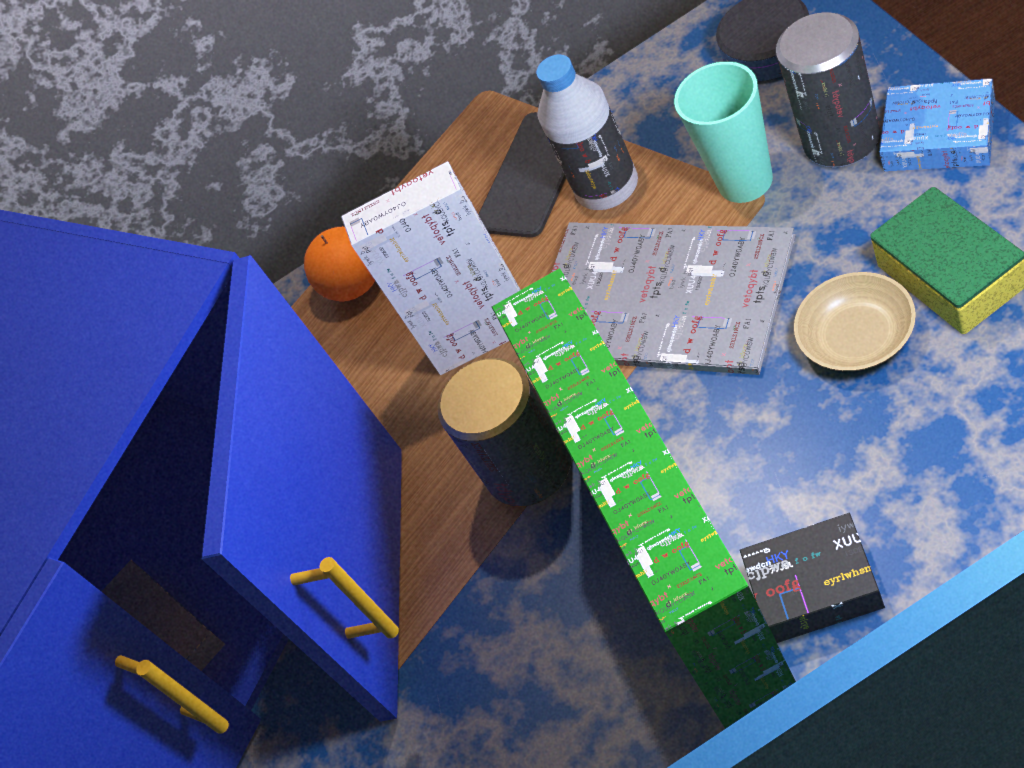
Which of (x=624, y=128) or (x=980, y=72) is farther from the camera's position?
(x=980, y=72)

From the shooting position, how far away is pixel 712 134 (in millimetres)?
1210

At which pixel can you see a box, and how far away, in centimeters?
[938, 125], 122.9 centimeters

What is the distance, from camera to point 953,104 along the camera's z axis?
1236mm

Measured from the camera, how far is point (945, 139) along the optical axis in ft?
4.00

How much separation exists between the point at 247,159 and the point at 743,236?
0.70m

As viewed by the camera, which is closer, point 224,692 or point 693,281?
point 224,692

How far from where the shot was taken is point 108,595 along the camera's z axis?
1.25 m

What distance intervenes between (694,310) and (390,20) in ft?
2.12

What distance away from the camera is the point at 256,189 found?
1761 mm

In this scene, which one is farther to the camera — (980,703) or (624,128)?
(624,128)

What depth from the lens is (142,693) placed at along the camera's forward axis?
1.04 metres

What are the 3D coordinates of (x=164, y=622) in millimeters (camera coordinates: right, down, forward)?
(-280, 192, 1210)

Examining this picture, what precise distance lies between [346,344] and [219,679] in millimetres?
328

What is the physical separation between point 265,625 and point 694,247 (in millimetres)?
473

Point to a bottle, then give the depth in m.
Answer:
(584, 136), 1.267 m

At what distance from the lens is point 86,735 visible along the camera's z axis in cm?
100.3

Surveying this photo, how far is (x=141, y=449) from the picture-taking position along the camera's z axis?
1360mm

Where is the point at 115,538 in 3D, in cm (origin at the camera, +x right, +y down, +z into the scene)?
(-34.7, 13.5, 131.1)
